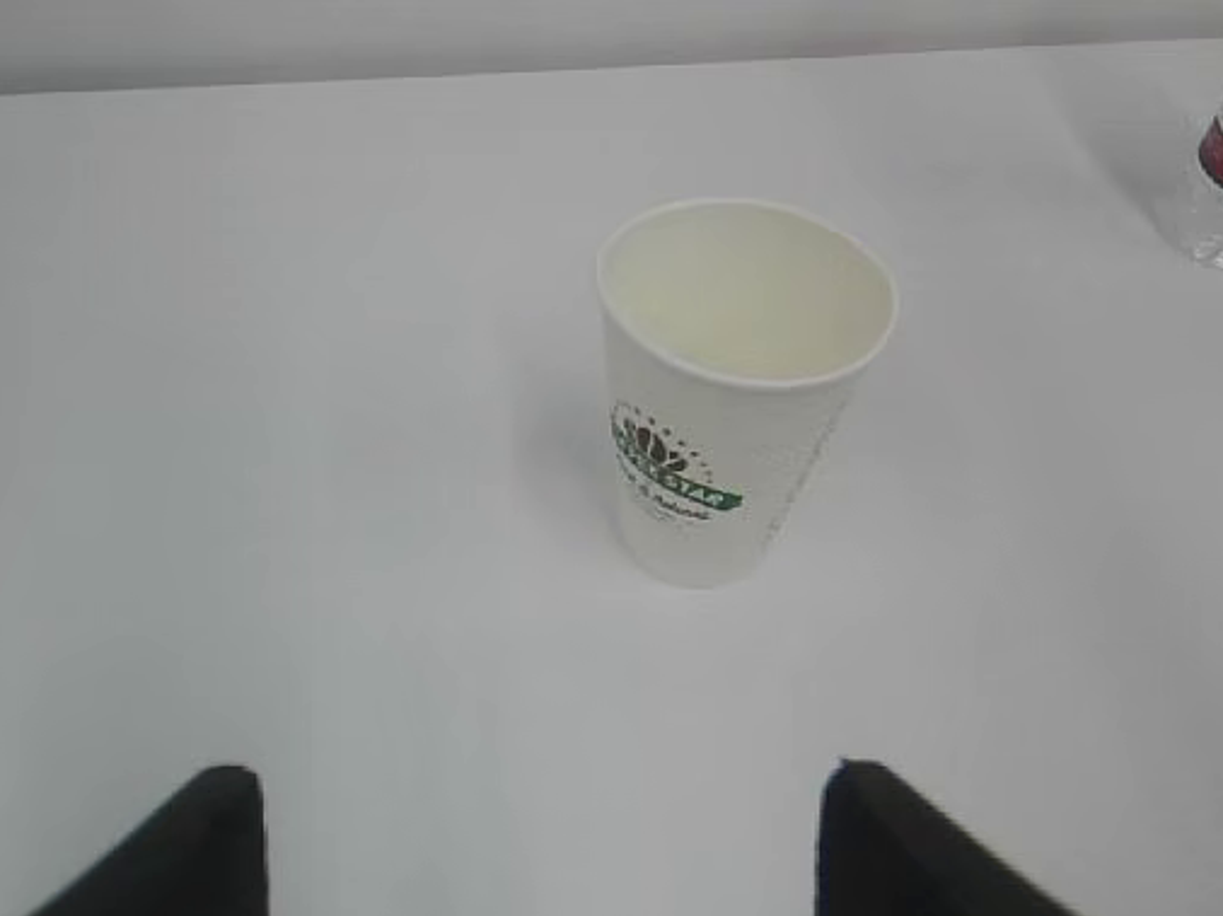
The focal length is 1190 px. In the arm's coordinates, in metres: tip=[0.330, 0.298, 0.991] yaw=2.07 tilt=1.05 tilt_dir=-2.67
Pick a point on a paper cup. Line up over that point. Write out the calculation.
Paper cup: at (738, 399)
Spot straight below the gripper: below the picture
Error right in the picture: about 0.064 m
Error up in the picture: about 0.194 m
Picture right, in the arm's axes = (cos(yaw), sin(yaw)) = (cos(2.07), sin(2.07)) = (-0.479, 0.878)
Picture up, in the arm's axes = (-sin(yaw), cos(yaw)) = (-0.878, -0.479)
Move = error right * picture right + error up * picture up = 0.064 * (-0.479, 0.878) + 0.194 * (-0.878, -0.479) = (-0.201, -0.037) m
Target = tip + move = (0.330, 0.298) + (-0.201, -0.037) = (0.129, 0.261) m
Length of the move = sqrt((-0.201)^2 + (-0.037)^2) = 0.204 m
Lined up before moving (within 0.02 m)? 0.204 >= 0.02, so no
